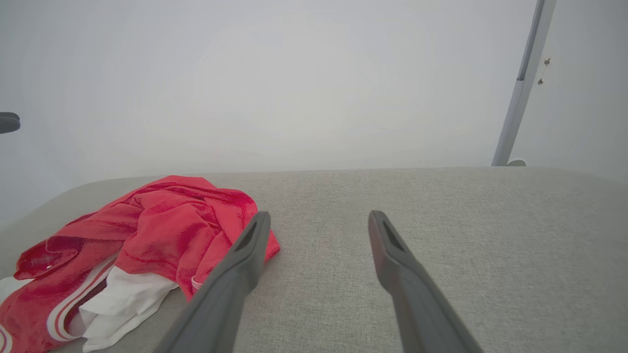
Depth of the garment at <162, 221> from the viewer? 22.2 centimetres
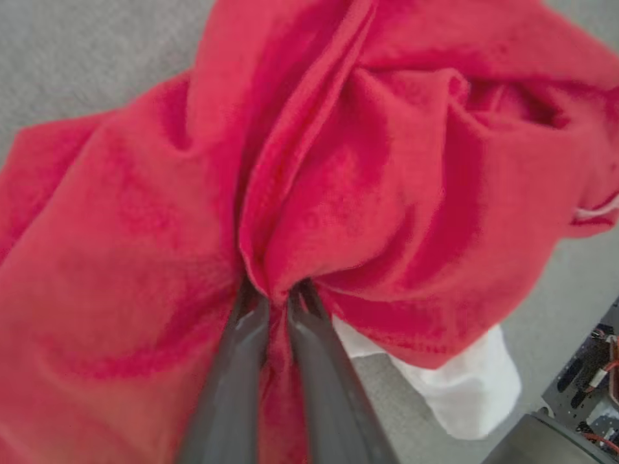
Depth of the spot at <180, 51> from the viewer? 11.5 centimetres
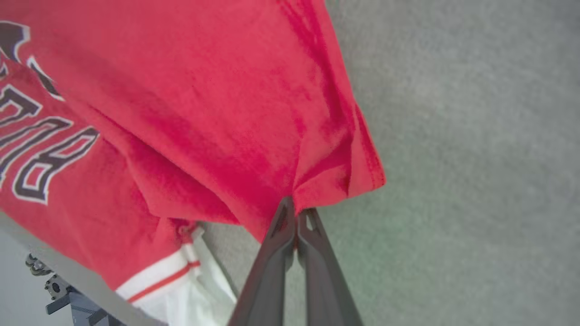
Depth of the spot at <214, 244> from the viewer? 15.0 centimetres
